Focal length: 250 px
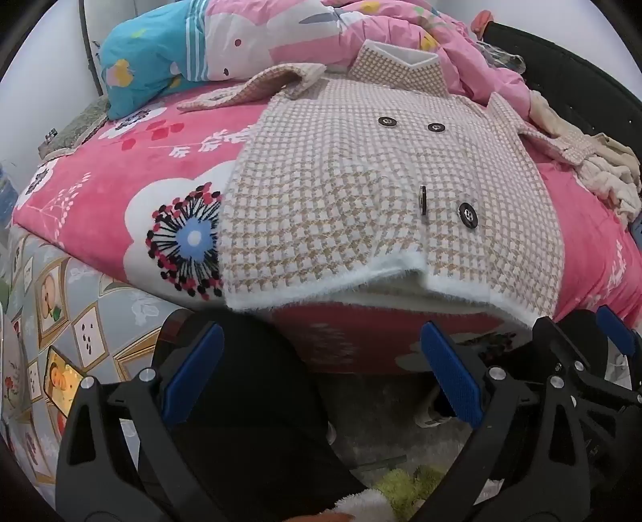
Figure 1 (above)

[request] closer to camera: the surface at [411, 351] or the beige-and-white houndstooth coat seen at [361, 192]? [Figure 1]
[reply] beige-and-white houndstooth coat seen at [361, 192]
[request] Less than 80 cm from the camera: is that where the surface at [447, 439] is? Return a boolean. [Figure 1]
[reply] true
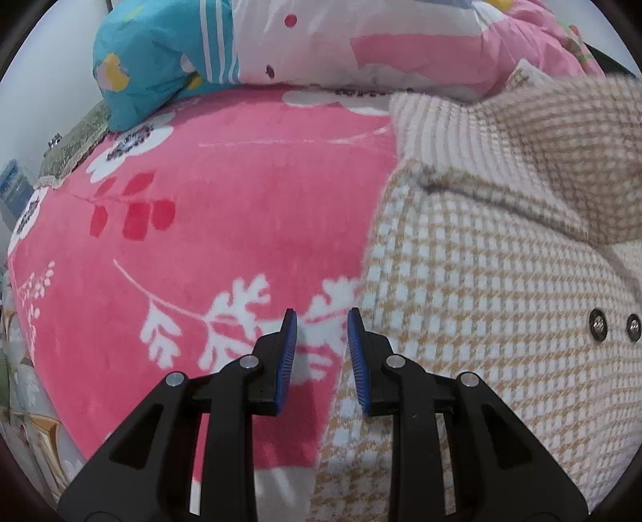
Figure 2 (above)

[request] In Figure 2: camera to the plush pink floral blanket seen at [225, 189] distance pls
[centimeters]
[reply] 19.9
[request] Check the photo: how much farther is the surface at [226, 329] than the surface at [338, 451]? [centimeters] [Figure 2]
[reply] 4.8
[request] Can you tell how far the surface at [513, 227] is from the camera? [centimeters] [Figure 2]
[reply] 14.2
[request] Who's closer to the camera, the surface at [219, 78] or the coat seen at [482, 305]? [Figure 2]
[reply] coat seen at [482, 305]
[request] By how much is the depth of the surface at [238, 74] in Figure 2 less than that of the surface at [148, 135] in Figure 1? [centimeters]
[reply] 5.7
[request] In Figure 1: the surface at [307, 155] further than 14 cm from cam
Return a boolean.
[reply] true
